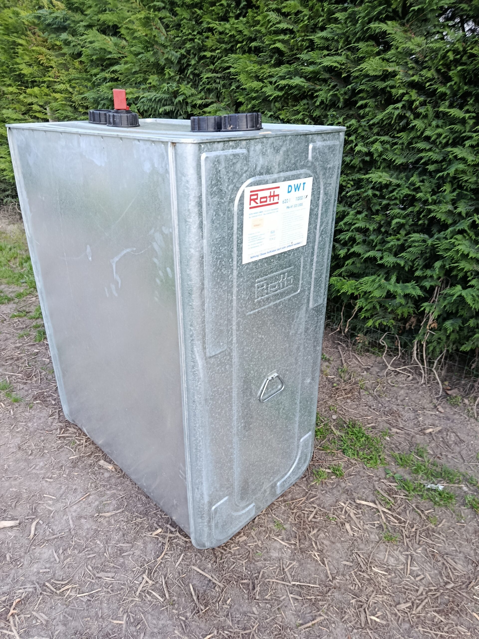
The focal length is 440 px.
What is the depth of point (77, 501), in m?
1.90
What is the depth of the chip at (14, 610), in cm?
149.3
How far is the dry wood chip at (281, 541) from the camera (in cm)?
172.9
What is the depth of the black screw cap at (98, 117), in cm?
186.9
